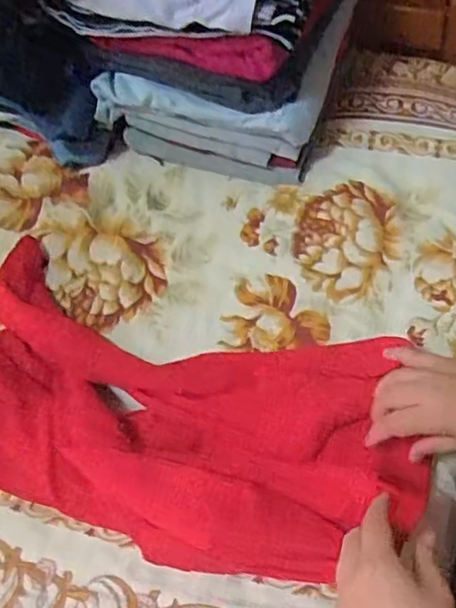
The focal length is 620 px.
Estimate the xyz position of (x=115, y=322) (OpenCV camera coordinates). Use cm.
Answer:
(-11.2, 2.1, 65.5)

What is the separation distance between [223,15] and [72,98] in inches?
9.34

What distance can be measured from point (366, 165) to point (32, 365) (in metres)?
0.402

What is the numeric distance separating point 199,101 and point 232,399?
0.322 metres

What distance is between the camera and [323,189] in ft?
2.233

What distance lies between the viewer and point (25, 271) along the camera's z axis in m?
0.696

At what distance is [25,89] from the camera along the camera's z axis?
0.733 meters

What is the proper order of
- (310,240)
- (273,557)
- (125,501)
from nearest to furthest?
(273,557), (125,501), (310,240)

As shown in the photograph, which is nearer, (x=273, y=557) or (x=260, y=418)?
(x=273, y=557)

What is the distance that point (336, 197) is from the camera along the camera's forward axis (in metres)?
0.664

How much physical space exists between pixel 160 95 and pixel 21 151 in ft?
0.673

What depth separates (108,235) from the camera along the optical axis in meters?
0.717

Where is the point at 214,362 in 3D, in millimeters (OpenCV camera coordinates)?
(-11, 56, 581)

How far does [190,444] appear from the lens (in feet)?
1.749

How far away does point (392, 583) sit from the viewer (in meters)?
0.360

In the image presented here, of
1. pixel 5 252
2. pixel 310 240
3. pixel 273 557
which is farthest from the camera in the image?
pixel 5 252

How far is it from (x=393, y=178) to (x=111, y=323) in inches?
13.29

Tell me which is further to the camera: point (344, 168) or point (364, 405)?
point (344, 168)

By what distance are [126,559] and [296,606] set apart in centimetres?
14.6

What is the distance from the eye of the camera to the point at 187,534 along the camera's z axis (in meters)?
0.474

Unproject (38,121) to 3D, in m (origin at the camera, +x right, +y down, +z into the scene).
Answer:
(-0.206, -0.201, 0.752)

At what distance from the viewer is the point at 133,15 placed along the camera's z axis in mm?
600

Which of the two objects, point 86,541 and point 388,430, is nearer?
point 388,430
